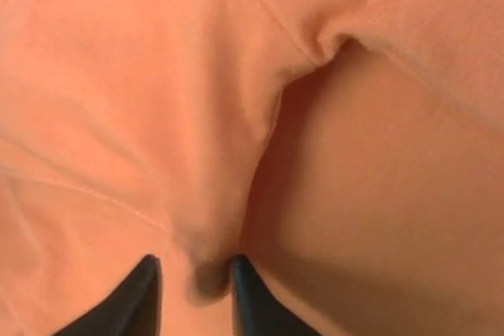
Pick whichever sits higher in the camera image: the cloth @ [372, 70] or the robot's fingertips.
the cloth @ [372, 70]
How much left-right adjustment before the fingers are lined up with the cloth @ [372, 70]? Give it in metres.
0.039 metres right
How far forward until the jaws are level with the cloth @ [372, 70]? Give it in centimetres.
about 1.5 centimetres
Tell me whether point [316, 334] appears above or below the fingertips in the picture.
below
